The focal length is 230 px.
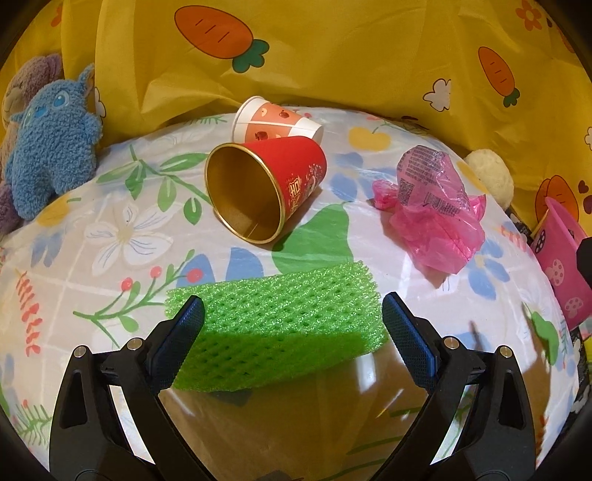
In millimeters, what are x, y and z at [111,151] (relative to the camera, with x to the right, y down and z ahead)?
(-273, -127, 240)

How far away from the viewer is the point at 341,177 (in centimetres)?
23.2

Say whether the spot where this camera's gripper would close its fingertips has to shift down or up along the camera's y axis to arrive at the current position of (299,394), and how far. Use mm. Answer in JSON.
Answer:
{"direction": "down", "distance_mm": 49}

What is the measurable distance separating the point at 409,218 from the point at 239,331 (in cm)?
14.3

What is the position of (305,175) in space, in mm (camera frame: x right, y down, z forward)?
(9, -43, 155)

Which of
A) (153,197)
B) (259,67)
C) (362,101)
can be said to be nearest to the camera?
(153,197)

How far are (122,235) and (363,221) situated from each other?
0.216 m

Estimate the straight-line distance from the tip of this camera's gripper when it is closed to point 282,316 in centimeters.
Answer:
1.8

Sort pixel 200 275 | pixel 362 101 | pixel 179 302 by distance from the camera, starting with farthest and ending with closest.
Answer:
1. pixel 362 101
2. pixel 200 275
3. pixel 179 302

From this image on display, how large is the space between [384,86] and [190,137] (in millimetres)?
286

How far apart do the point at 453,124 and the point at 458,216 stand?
324 millimetres

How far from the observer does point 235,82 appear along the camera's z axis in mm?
291

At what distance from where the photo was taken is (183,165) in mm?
224

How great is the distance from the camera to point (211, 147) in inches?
9.78

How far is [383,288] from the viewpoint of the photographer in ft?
0.480

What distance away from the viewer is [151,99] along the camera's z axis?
21.4 centimetres

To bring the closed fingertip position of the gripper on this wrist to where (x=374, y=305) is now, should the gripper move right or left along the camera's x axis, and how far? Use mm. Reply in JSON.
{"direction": "right", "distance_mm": 47}

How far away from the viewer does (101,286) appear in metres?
0.125

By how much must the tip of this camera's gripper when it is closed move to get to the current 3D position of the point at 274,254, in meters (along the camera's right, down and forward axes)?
(-0.013, -0.021, 0.030)

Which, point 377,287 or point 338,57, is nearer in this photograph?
point 377,287

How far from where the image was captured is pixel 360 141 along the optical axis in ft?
0.933

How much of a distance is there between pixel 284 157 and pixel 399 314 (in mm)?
115

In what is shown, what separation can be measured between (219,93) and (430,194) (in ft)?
1.079

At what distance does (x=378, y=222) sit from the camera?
19.0 cm

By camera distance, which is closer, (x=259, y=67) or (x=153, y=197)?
(x=153, y=197)

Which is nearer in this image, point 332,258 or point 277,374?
point 277,374

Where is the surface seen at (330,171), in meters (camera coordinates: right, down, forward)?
(0.041, -0.071, 0.239)
